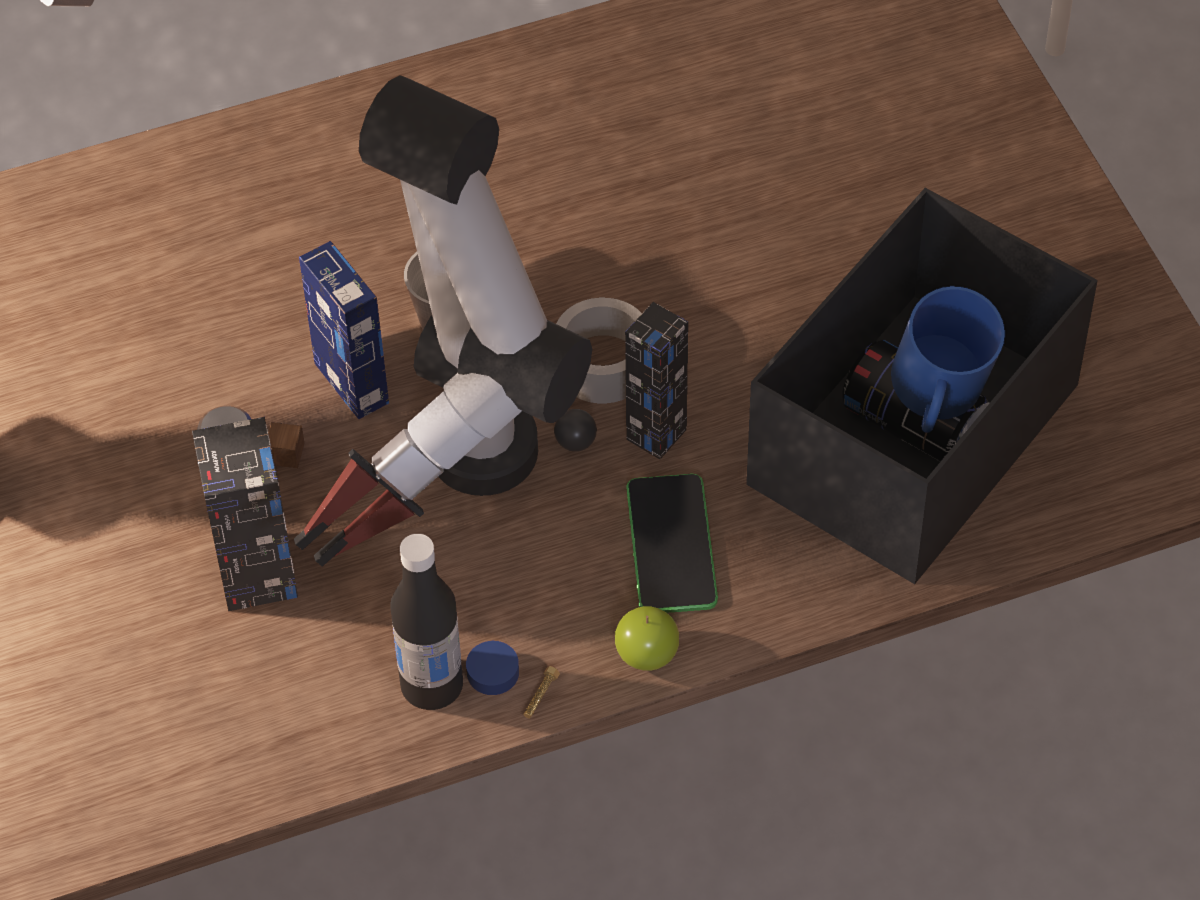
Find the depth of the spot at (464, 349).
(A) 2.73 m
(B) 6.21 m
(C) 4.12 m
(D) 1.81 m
(A) 2.73 m
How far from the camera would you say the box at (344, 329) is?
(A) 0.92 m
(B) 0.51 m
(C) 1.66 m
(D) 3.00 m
(D) 3.00 m
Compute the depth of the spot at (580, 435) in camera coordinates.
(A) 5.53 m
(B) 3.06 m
(B) 3.06 m
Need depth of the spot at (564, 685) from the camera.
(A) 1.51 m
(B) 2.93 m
(B) 2.93 m
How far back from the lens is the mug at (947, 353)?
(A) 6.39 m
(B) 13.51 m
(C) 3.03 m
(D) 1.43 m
(C) 3.03 m
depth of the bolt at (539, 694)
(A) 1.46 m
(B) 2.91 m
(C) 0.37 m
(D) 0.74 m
(B) 2.91 m
